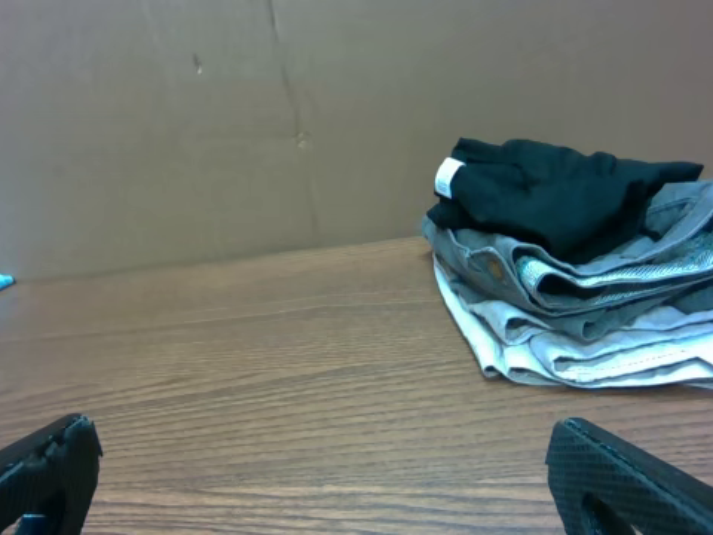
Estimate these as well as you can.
The side of the gripper that the black cloth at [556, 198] is on is the right.
In the pointing direction, the distance still to close between the jaws and the black cloth is 29.0 cm.
